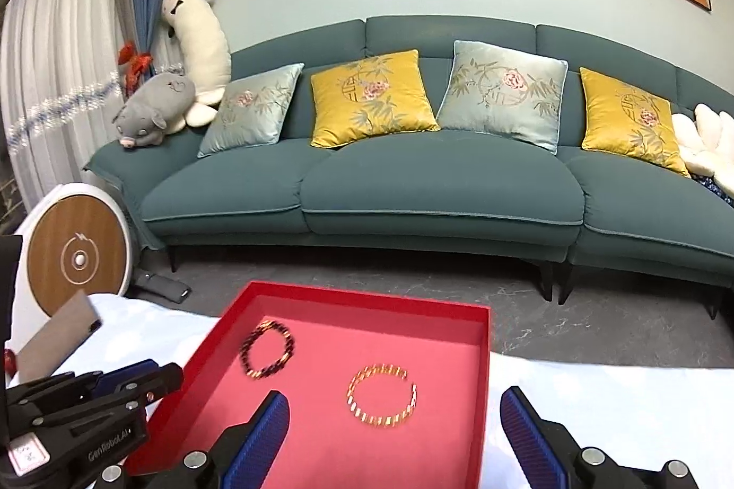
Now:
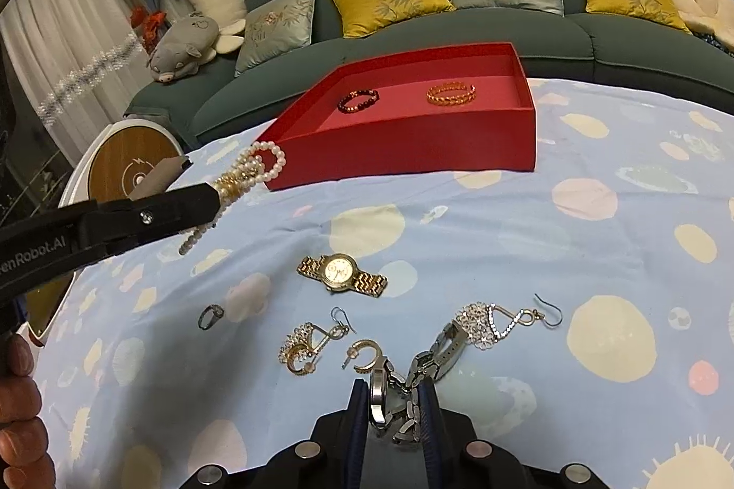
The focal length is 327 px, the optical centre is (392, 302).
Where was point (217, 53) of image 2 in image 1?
[186, 124]
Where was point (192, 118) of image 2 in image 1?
[143, 198]
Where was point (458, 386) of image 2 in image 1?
out of view
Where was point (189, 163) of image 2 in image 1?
[99, 324]
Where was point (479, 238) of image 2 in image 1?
out of view
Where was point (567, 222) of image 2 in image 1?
out of view
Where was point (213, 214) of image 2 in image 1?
moved
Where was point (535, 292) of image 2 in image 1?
out of view
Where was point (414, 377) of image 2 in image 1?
out of view
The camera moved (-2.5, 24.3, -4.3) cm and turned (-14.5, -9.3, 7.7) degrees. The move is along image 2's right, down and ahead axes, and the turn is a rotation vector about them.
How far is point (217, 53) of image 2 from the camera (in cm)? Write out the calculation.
Match in image 1: (186, 124)
Lens distortion: too large to triangulate
Estimated depth ≈ 100.7 cm
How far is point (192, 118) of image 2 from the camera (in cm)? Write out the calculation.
Match in image 1: (143, 198)
Lens distortion: too large to triangulate
Estimated depth ≈ 99.2 cm
